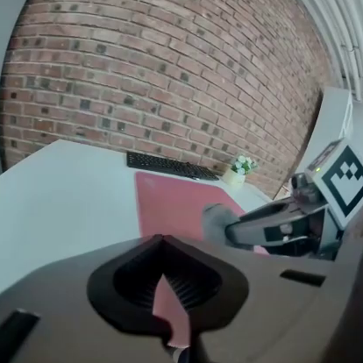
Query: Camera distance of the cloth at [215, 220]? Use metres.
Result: about 0.180 m
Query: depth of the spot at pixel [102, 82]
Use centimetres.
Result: about 37.1 cm
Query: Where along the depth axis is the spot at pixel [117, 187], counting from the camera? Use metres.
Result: about 0.314 m
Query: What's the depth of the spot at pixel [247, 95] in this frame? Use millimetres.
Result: about 622 mm
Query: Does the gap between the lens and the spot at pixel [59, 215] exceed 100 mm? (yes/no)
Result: yes
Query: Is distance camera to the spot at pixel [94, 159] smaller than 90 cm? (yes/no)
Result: yes
